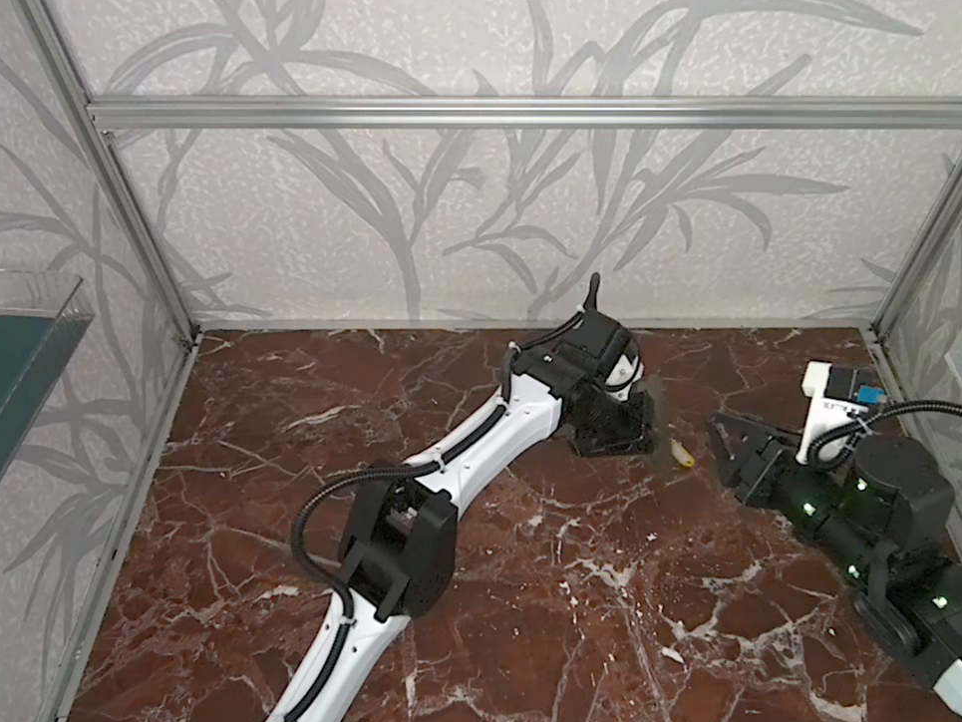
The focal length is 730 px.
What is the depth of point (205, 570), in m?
0.958
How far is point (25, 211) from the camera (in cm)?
87.7
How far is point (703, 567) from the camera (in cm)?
96.4
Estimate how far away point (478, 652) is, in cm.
89.0
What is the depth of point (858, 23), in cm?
90.3
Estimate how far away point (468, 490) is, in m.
0.671
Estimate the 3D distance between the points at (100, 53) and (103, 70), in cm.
2.3
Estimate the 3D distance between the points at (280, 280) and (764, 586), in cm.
86.7
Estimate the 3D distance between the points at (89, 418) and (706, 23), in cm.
96.4
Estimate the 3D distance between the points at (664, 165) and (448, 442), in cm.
60.0
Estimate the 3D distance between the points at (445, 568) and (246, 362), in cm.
67.1
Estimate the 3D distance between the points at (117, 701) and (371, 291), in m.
0.684
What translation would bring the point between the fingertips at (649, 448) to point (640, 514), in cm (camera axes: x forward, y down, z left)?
3.6, 9.4, 0.5
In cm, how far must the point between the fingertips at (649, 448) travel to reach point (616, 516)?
11.0
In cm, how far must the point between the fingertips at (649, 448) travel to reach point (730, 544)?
17.2
